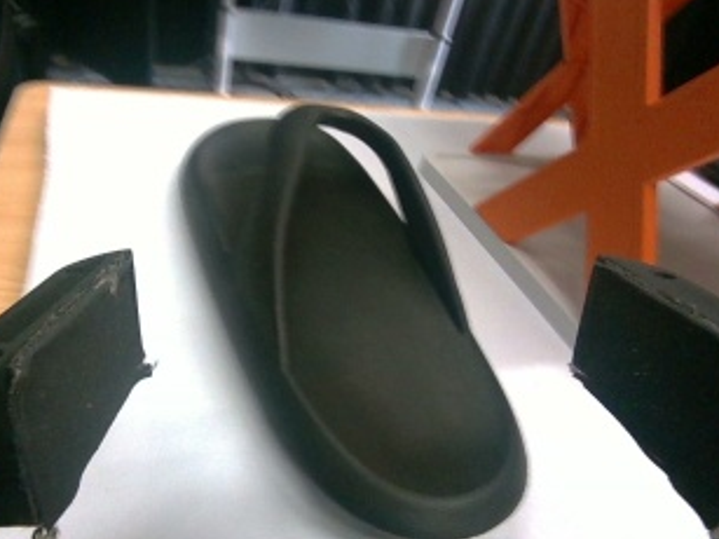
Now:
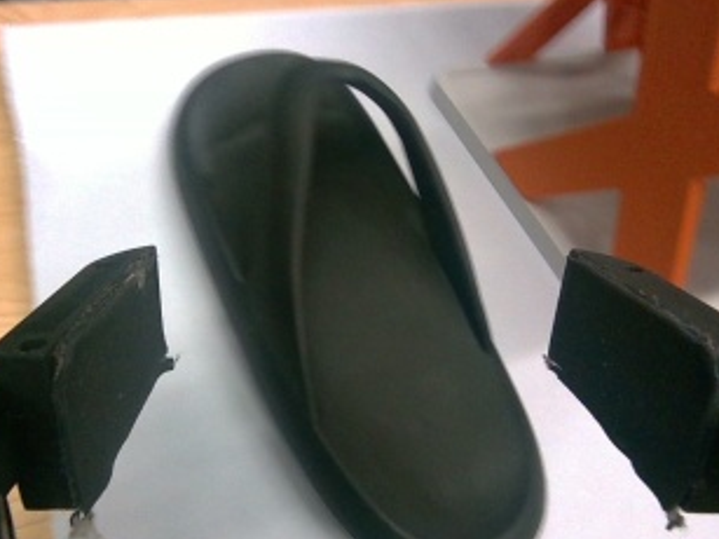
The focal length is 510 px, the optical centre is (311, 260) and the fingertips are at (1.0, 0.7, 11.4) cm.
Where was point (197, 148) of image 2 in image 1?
[205, 169]
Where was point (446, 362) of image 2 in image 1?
[422, 339]
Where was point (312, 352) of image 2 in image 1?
[292, 324]
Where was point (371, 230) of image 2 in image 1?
[356, 240]
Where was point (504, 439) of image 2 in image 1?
[481, 405]
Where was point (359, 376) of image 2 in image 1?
[336, 344]
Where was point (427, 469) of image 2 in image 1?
[398, 423]
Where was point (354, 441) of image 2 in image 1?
[325, 394]
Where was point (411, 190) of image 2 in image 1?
[396, 215]
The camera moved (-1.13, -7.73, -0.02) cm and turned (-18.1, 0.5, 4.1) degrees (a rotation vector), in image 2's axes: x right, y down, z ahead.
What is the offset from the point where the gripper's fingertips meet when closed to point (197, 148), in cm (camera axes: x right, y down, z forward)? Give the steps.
In image 1: (205, 169)
Lens distortion: small
With the camera's turn undone = (205, 169) rotated by (18.1, -0.5, -4.1) degrees = (175, -4)
Shift in y = -4 − 148 = -152 px
Pixels from centre = -4 − 260 = -264 px
Depth = (focal length × move down − pixels from centre × move ahead) ÷ shift = (510 × (-7.73) − (-264) × (-0.02)) ÷ (-152) = (-3942.3 − 5.28) ÷ (-152) = -3947.58 ÷ (-152) = 26.0 cm
Right of the camera = (x − centre x) × depth ÷ focal length = (197 − 311) × 26.0 ÷ 510 = -5.8 cm
Down from the camera = (y − centre y) × depth ÷ focal length = (148 − 260) × 26.0 ÷ 510 = -5.7 cm
From the fingertips = (right, down, depth) − fingertips = (-5.8, -5.7, 26.0) − (1.0, 0.7, 11.4) = (-6.8, -6.4, 14.6) cm
Is that point where the fingertips would close? no
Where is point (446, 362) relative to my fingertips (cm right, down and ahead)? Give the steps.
In image 1: (422, 339)
Lens distortion: small
With the camera's turn undone = (422, 339) rotated by (18.1, -0.5, -4.1) degrees = (417, 169)
Shift in y = 169 − 362 = -193 px
Pixels from centre = 169 − 260 = -91 px
Depth = (focal length × move down − pixels from centre × move ahead) ÷ shift = (510 × (-7.73) − (-91) × (-0.02)) ÷ (-193) = (-3942.3 − 1.82) ÷ (-193) = -3944.12 ÷ (-193) = 20.4 cm
Right of the camera = (x − centre x) × depth ÷ focal length = (446 − 311) × 20.4 ÷ 510 = 5.4 cm
Down from the camera = (y − centre y) × depth ÷ focal length = (362 − 260) × 20.4 ÷ 510 = 4.1 cm
From the fingertips = (right, down, depth) − fingertips = (5.4, 4.1, 20.4) − (1.0, 0.7, 11.4) = (4.4, 3.4, 9.0) cm
Is that point where the fingertips would close? no
